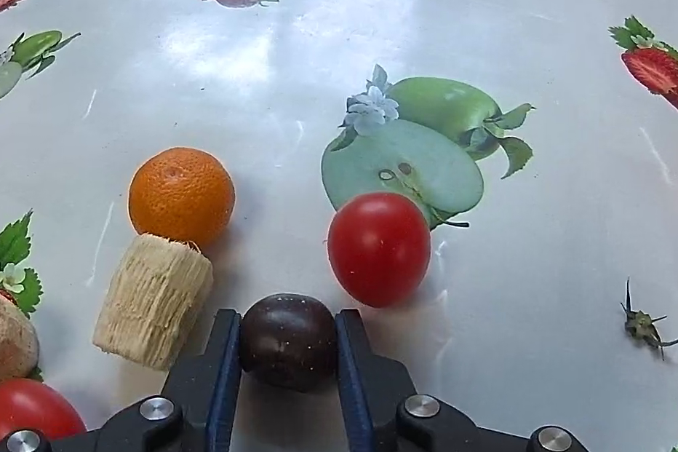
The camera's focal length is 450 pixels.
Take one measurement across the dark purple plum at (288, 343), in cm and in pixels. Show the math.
Real size ≈ 2.6 cm
Opposite edges: (288, 293), (288, 389)
Size in the image = 389 − 293 = 96 px
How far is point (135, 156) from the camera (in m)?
0.184
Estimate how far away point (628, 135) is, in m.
0.158
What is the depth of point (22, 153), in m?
0.200
